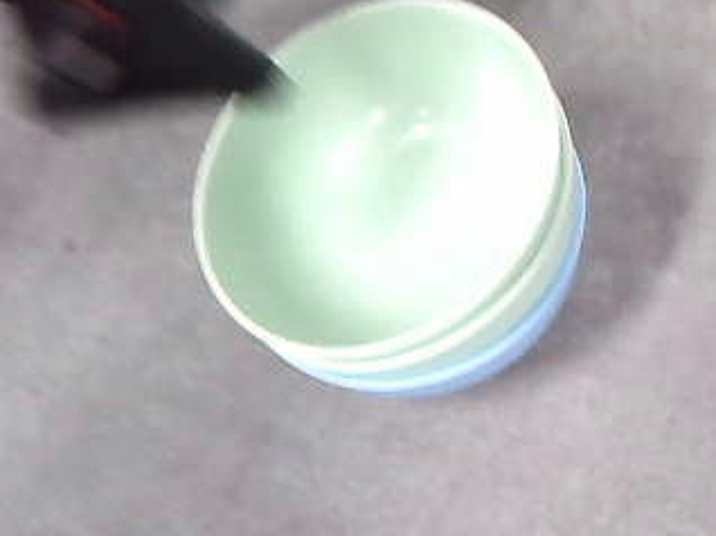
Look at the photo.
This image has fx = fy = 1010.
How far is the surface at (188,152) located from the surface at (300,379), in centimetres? 13.5 cm
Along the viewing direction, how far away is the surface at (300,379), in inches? 16.6 in
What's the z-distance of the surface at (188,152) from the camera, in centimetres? 49.7 cm
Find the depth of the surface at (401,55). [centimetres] 38.9 cm
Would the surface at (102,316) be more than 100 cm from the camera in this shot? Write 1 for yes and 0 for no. 0
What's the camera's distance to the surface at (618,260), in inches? 15.7 in
